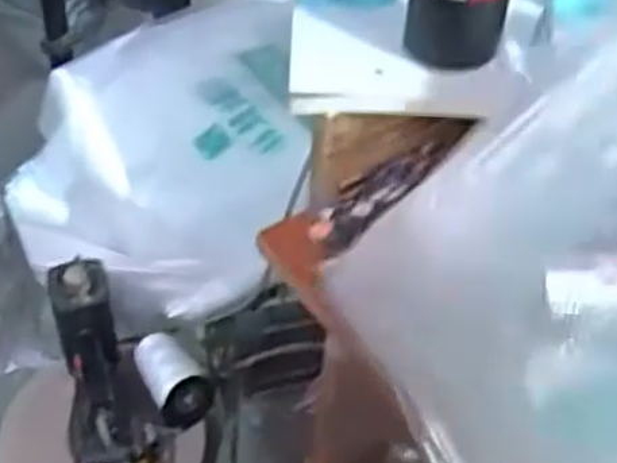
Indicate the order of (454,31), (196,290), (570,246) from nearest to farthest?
(570,246) < (454,31) < (196,290)

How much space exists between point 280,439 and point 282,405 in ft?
0.151

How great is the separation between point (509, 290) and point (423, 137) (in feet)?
1.285

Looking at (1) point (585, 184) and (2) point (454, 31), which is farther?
(2) point (454, 31)

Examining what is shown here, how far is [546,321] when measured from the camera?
16.18 inches

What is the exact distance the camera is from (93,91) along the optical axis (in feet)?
3.973

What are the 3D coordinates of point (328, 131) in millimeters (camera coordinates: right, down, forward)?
(16, -88, 743)

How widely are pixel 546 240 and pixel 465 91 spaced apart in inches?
12.41

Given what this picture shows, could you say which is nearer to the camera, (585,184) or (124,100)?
(585,184)

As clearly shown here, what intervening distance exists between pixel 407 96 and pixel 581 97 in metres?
0.178

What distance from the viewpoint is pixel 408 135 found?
807 millimetres

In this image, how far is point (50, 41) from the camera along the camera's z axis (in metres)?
1.565

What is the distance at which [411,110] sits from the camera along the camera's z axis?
2.376 ft

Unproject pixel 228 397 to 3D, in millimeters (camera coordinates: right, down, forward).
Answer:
(-115, 232, 1197)

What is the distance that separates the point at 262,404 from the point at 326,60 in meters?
0.617

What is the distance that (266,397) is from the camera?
1.217 m

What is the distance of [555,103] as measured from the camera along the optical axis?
0.591 m

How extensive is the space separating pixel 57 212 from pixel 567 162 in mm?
785

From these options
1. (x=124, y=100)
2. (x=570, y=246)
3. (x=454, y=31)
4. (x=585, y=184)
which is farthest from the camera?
(x=124, y=100)

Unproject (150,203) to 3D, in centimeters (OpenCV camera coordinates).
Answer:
(-20.4, -3.6, 106.3)

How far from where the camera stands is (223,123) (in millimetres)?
1115

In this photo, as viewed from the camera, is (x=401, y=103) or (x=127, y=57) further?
(x=127, y=57)

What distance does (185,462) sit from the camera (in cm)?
102.7
